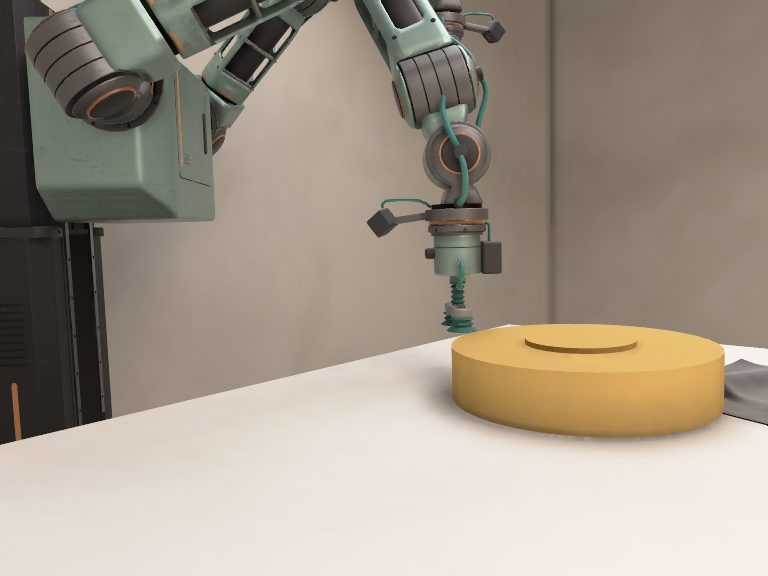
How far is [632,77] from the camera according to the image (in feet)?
8.21

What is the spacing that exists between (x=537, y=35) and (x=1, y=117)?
225.5cm

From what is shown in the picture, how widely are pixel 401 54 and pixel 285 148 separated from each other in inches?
42.47

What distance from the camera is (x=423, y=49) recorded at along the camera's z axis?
671 millimetres

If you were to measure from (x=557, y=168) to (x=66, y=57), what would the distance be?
2.33 m

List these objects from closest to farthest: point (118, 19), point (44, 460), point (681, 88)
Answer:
point (44, 460) < point (118, 19) < point (681, 88)

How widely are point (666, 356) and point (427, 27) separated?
0.41 meters

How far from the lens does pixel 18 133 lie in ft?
2.98

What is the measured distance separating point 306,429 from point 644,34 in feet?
8.11

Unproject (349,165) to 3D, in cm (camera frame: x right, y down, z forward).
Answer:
(-10.2, -36.4, 188.2)

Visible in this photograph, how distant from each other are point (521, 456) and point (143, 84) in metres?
0.68

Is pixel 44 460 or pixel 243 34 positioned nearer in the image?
pixel 44 460

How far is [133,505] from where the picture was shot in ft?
1.25

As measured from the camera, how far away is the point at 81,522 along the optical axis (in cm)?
36.1

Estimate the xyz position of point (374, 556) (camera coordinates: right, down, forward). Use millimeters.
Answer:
(-5, 134, 315)

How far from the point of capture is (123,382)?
140.4 centimetres

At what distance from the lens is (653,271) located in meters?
2.51

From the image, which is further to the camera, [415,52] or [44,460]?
[415,52]

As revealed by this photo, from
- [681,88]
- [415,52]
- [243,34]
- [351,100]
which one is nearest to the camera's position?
[415,52]

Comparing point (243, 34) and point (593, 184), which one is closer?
point (243, 34)

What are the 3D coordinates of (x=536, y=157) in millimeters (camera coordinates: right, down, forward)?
(645, -552, 2680)

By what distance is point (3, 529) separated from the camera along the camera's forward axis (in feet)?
1.17

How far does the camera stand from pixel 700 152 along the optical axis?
2.36m
